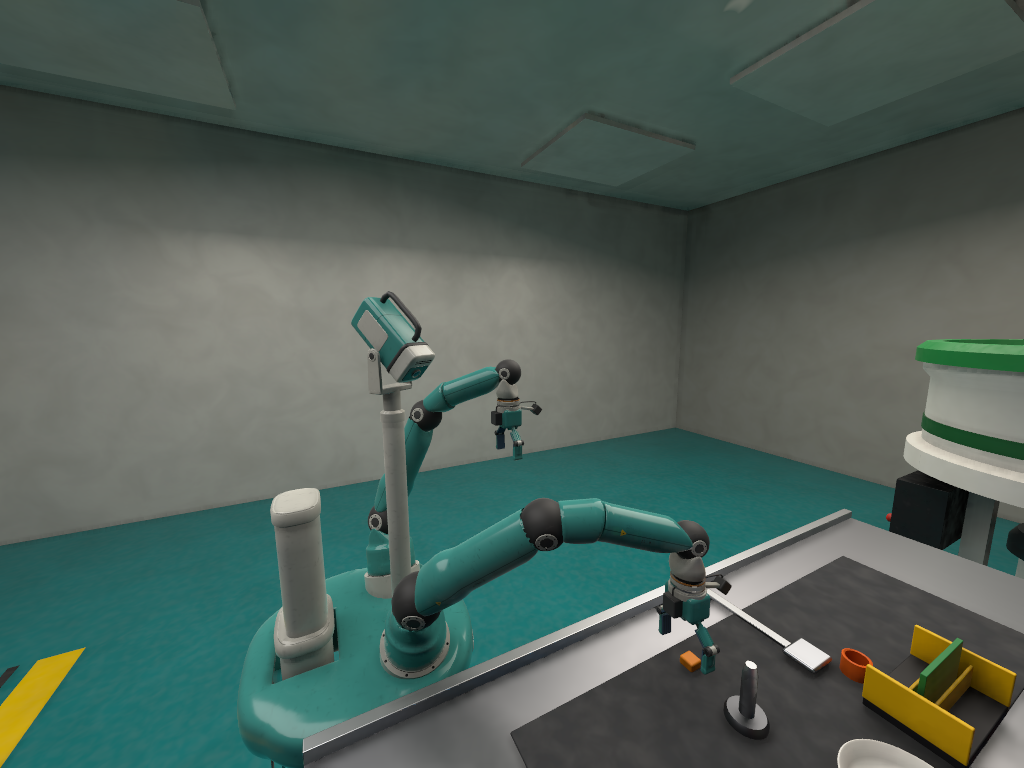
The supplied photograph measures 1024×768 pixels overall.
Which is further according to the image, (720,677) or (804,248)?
(804,248)

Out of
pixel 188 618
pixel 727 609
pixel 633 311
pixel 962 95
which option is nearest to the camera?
pixel 727 609

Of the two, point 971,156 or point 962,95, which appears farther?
point 971,156

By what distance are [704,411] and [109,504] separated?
260.10 inches

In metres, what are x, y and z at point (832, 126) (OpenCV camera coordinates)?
(2.693, -2.164, 3.257)

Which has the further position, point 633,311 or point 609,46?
point 633,311

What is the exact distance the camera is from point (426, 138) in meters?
3.420

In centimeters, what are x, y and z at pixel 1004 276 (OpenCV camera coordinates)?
(396.8, -86.6, 312.2)

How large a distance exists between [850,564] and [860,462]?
3.996 m

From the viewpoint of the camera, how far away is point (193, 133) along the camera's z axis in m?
3.103

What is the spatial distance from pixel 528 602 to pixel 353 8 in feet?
11.089

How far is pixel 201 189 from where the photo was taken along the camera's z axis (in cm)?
316.9

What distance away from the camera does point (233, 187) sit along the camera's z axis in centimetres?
326.1

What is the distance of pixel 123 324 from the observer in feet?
10.048

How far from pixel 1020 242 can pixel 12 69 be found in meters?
7.256

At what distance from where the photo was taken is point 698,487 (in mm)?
3875

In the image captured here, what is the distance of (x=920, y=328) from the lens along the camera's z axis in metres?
3.576

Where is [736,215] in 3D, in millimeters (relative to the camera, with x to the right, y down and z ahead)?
(2909, -2183, 5022)

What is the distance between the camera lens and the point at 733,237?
16.660ft

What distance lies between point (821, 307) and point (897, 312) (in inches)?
25.21

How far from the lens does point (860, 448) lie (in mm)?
4041

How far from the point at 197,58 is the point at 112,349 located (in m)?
2.231

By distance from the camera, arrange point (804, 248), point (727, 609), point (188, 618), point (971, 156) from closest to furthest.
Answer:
point (727, 609), point (188, 618), point (971, 156), point (804, 248)
